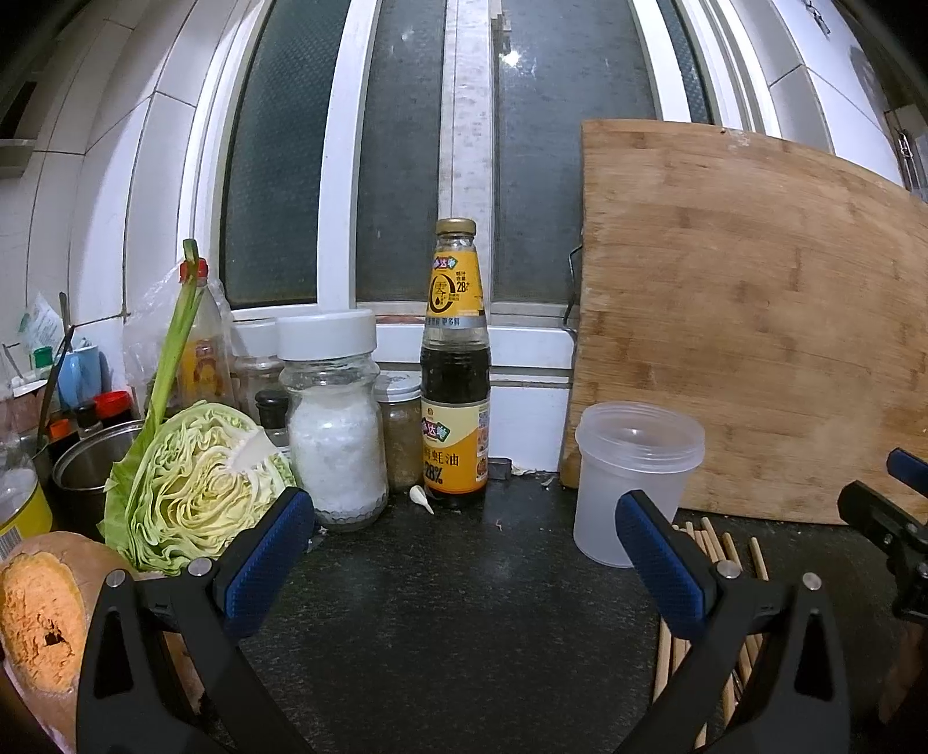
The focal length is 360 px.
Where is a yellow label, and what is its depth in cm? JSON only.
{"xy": [456, 433], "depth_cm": 28.4}
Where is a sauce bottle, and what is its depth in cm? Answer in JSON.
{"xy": [456, 341], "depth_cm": 27.0}
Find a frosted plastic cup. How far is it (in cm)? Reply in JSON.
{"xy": [633, 446], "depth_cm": 19.9}
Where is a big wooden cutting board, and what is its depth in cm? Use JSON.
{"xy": [755, 294], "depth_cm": 22.9}
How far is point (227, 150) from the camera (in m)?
0.350
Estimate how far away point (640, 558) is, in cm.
8.5
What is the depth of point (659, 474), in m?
0.181
